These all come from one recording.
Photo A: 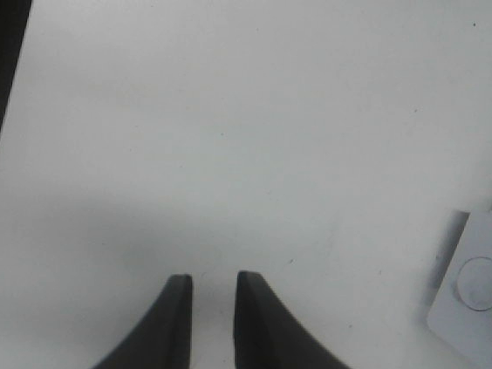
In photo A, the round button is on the right.
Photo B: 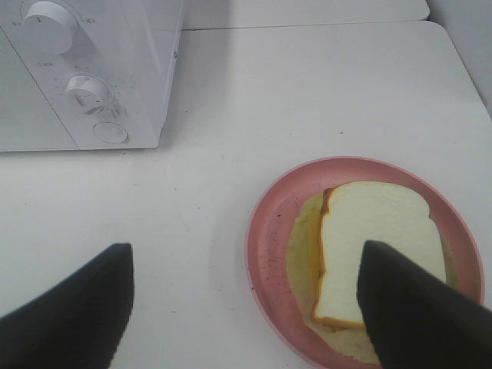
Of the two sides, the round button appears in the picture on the left.
